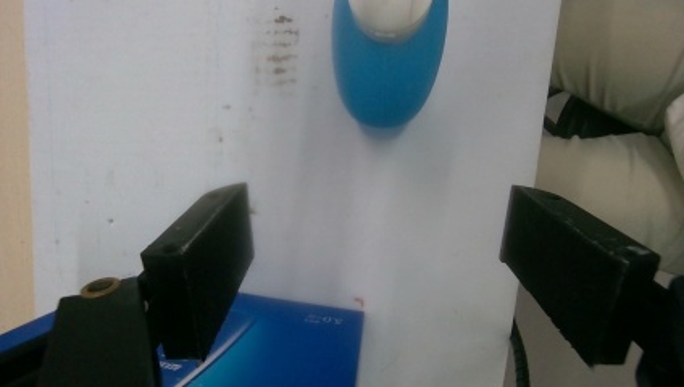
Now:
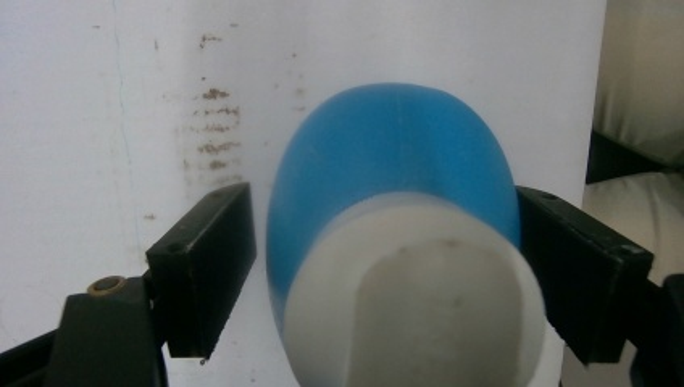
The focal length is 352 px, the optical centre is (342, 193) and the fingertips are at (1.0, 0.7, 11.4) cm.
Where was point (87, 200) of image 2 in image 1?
[185, 92]
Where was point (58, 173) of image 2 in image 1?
[167, 71]
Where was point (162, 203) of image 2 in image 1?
[236, 97]
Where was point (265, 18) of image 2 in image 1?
out of view
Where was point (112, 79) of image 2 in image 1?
[213, 6]
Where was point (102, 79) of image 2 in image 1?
[206, 6]
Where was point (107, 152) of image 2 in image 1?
[203, 58]
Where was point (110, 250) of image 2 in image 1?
[196, 130]
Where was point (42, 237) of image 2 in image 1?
[150, 118]
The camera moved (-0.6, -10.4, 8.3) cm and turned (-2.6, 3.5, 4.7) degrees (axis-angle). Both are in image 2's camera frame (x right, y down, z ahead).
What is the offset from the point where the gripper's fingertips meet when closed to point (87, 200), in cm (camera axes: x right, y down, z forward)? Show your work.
Same point in image 1: (185, 92)
Lens distortion: small
Corrected for the turn = (185, 92) rotated by (2.6, -3.5, -4.7) degrees = (147, 86)
Shift in y = 86 - 200 = -114 px
Pixels from centre = 86 - 193 = -107 px
Depth = (focal length * move down - pixels from centre * move ahead) / shift = (352 * (-10.4) - (-107) * 8.3) / (-114) = (-3660.8 - (-888.1)) / (-114) = -2772.7 / (-114) = 24.3 cm
Right of the camera: about -17.8 cm
Down from the camera: about 0.5 cm
From the fingertips = (right, down, depth) - fingertips = (-17.8, 0.5, 24.3) - (1.0, 0.7, 11.4) = (-18.8, -0.2, 12.9) cm
Between the fingers? no
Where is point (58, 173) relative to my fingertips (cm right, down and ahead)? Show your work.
Same point in image 1: (167, 71)
Lens distortion: small
Corrected for the turn = (167, 71) rotated by (2.6, -3.5, -4.7) degrees = (125, 65)
Shift in y = 65 - 173 = -108 px
Pixels from centre = 65 - 193 = -128 px
Depth = (focal length * move down - pixels from centre * move ahead) / shift = (352 * (-10.4) - (-128) * 8.3) / (-108) = (-3660.8 - (-1062.4)) / (-108) = -2598.4 / (-108) = 24.1 cm
Right of the camera: about -19.7 cm
Down from the camera: about -1.4 cm
From the fingertips = (right, down, depth) - fingertips = (-19.7, -1.4, 24.1) - (1.0, 0.7, 11.4) = (-20.7, -2.1, 12.7) cm
Between the fingers? no
